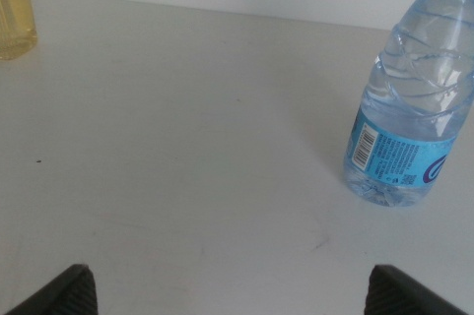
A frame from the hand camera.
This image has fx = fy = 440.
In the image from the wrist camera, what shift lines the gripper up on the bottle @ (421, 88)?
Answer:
About 11.6 cm right and 2.8 cm up.
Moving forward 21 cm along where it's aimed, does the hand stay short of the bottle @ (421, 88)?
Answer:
nope
